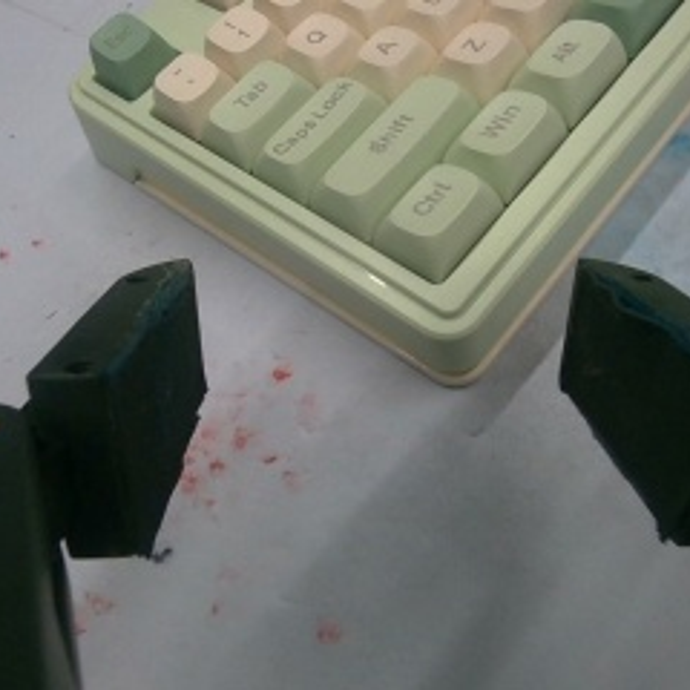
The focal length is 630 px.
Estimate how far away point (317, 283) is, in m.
0.14
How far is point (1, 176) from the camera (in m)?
0.21
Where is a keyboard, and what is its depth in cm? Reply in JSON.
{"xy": [406, 145], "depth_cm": 13.2}
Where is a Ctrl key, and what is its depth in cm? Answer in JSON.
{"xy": [449, 208], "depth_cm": 12.3}
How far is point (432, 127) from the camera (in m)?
0.13
